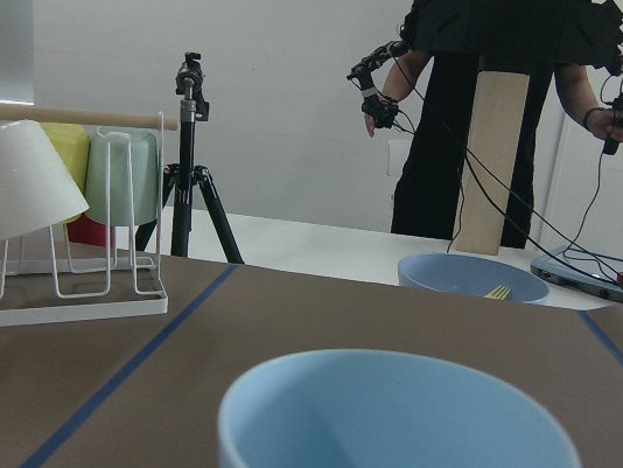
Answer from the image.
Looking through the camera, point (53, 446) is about 31 centimetres away.
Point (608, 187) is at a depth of 236 centimetres.
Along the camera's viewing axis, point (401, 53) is 119 centimetres out.
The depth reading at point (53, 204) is 43 centimetres.
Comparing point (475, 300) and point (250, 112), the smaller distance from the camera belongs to point (475, 300).
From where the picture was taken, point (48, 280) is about 55 centimetres away.
